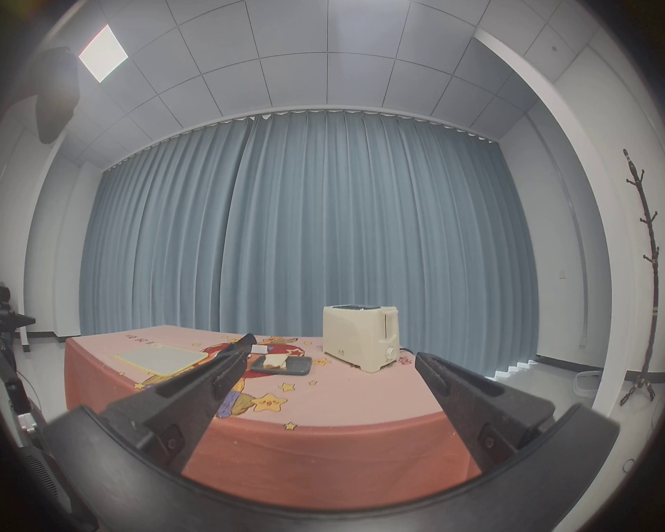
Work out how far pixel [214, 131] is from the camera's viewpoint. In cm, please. Approx. 151.8 centimeters.
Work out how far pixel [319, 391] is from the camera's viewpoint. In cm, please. Approx. 32.7 centimeters.
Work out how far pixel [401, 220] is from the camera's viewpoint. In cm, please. Approx. 139.8 centimeters.
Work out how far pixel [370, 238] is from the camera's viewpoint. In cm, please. Approx. 137.9 centimeters.
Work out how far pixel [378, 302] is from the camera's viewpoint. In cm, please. Approx. 130.3 centimeters.
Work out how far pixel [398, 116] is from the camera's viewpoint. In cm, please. Approx. 161.0 centimeters.
